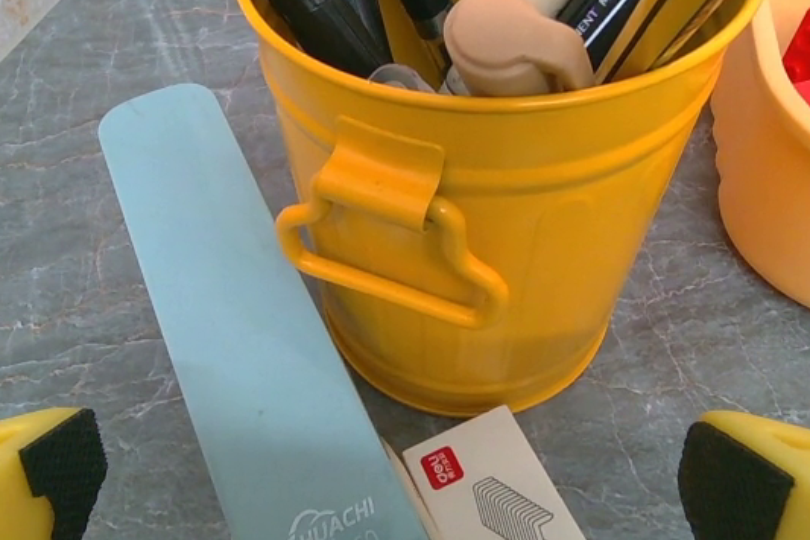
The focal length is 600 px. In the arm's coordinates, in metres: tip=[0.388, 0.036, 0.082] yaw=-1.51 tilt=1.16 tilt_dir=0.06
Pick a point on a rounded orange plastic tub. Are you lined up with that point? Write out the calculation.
Rounded orange plastic tub: pixel (803, 203)
Spot straight below the gripper: (396, 482)
Gap right in the image ≈ 0.105 m
Gap up in the image ≈ 0.068 m
Image right, in the arm's axes = (cos(yaw), sin(yaw)) = (cos(-1.51), sin(-1.51)) = (0.061, -0.998)
Image up, in the arm's axes = (-sin(yaw), cos(yaw)) = (0.998, 0.061)
Move = gap right * image right + gap up * image up = 0.105 * (0.061, -0.998) + 0.068 * (0.998, 0.061) = (0.074, -0.101) m
Target = tip + move = (0.388, 0.036) + (0.074, -0.101) = (0.462, -0.065) m
Distance to move = sqrt(0.074^2 + (-0.101)^2) = 0.125 m
Lined up (within 0.02 m)? 0.125 >= 0.02, so no
